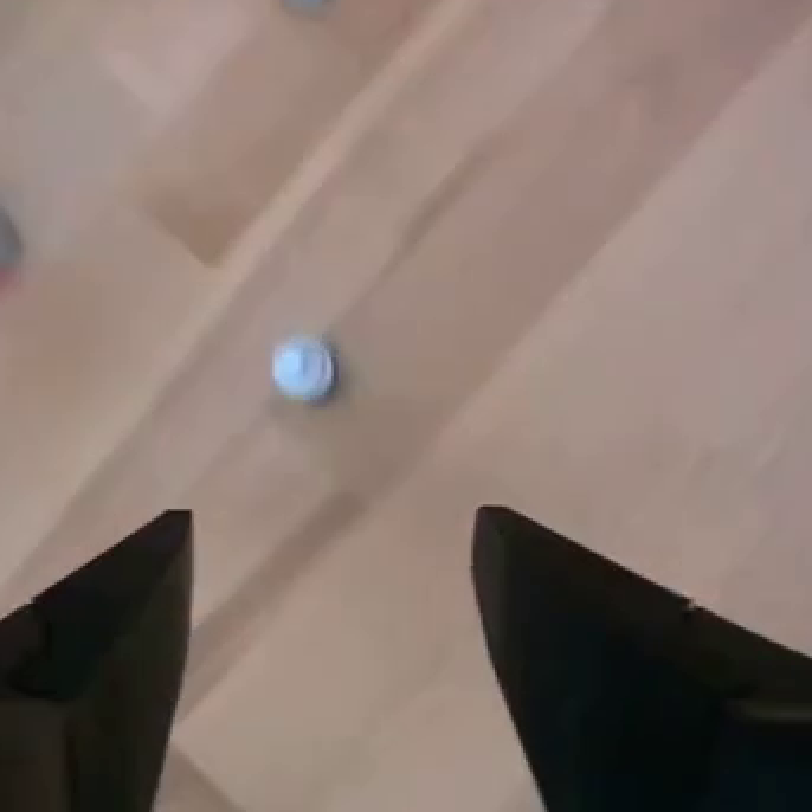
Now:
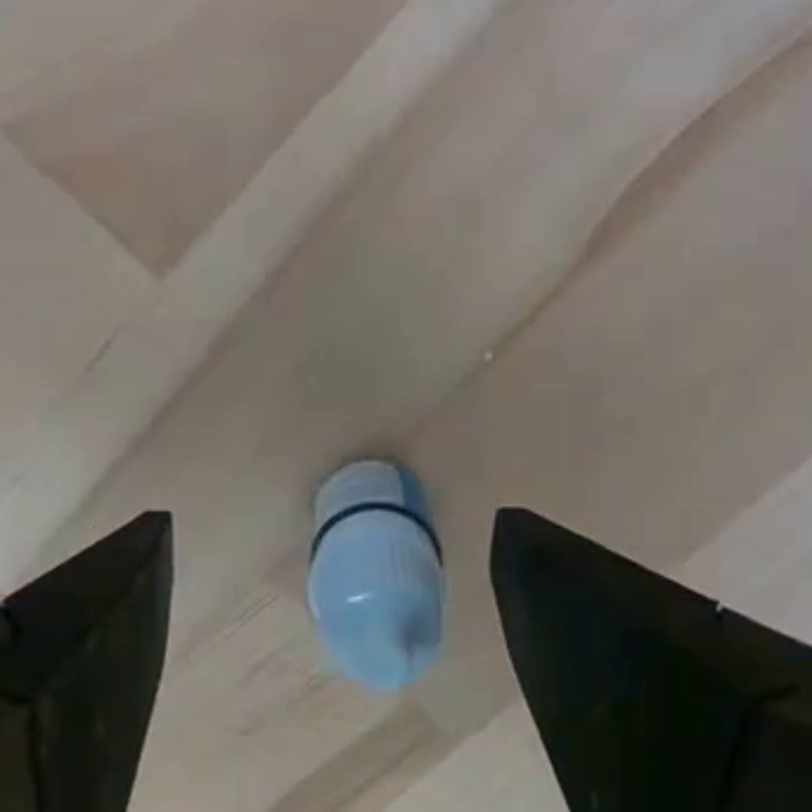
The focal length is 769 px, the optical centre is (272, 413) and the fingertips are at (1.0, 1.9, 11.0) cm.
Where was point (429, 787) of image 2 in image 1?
[357, 536]
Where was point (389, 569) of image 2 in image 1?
[312, 368]
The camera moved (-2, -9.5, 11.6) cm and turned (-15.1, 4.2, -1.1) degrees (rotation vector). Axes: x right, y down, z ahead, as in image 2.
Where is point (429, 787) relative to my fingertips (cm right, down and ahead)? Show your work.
Same point in image 1: (357, 536)
Lens distortion: small
With the camera's turn undone = (357, 536) rotated by (15.1, -4.2, 1.1) degrees = (299, 333)
Disparity in y = 333 - 787 = -454 px
Pixels from centre = 333 - 413 = -80 px
Depth = (focal length * move down - pixels from centre * move ahead) / disparity = (769 * (-9.5) - (-80) * 11.6) / (-454) = (-7305.5 - (-928)) / (-454) = -6377.5 / (-454) = 14.0 cm
Right of the camera = (x - centre x) * depth / focal length = (429 - 272) * 14.0 / 769 = 2.9 cm
Down from the camera = (y - centre y) * depth / focal length = (787 - 413) * 14.0 / 769 = 6.8 cm
From the fingertips = (right, down, depth) - fingertips = (2.9, 6.8, 14.0) - (1.0, 1.9, 11.0) = (1.9, 4.9, 3.0) cm
Between the fingers? no
